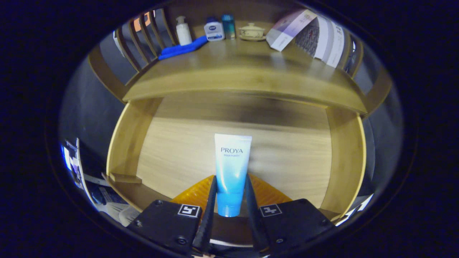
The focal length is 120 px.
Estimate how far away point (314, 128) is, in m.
0.219
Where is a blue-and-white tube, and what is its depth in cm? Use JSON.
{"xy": [232, 172], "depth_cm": 12.6}
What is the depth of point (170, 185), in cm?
19.6
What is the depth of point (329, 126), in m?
0.214
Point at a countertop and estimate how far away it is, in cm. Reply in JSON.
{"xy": [244, 71], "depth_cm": 16.3}
